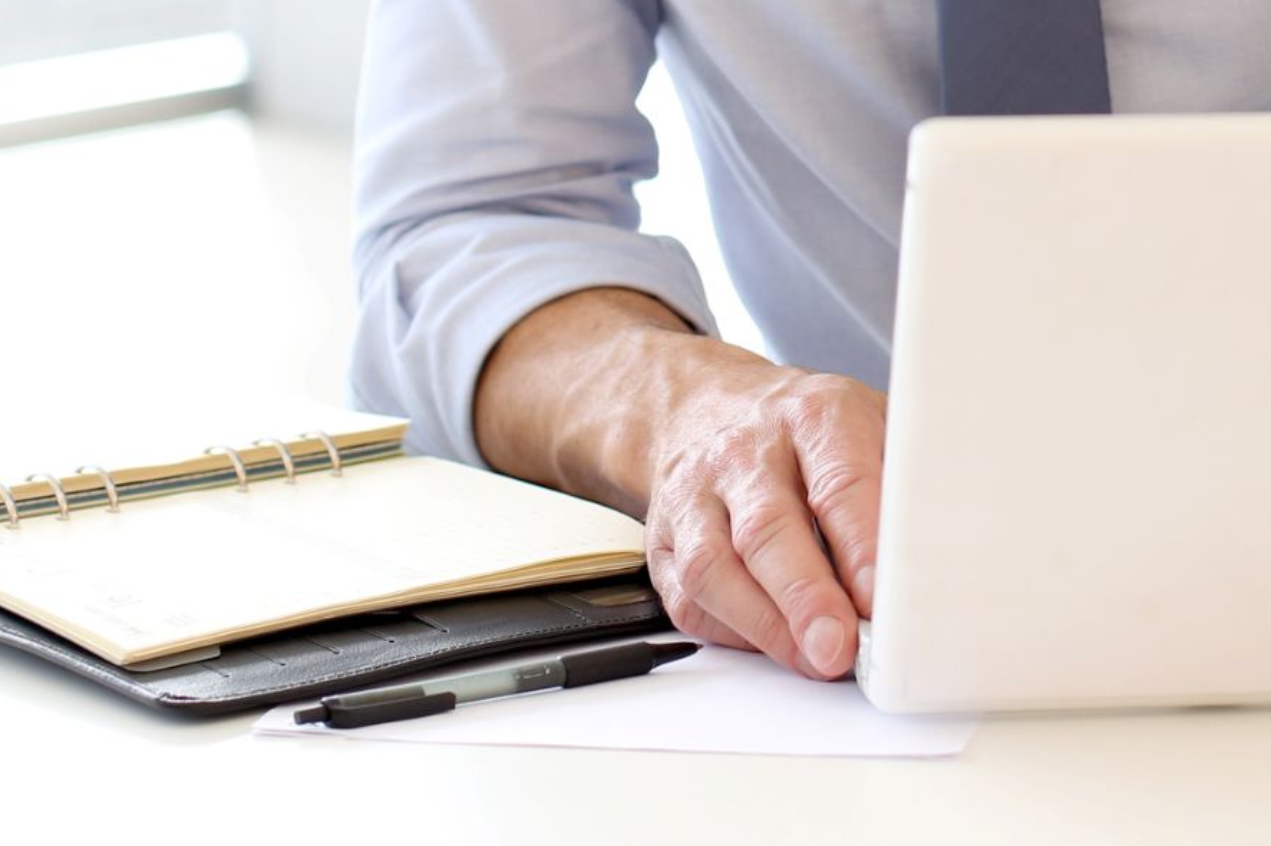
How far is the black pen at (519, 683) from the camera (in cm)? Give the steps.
Opposite edges: (293, 721), (698, 645)
Real size parallel to the image plane ≈ 14.8 cm
Size in the image = √((698 - 293)² + (721 - 645)²) = 412 px
Focal length ≈ 8200 px
Depth = focal length · real size / size in the image = 8200 · 14.8 / 412 = 294.6 cm
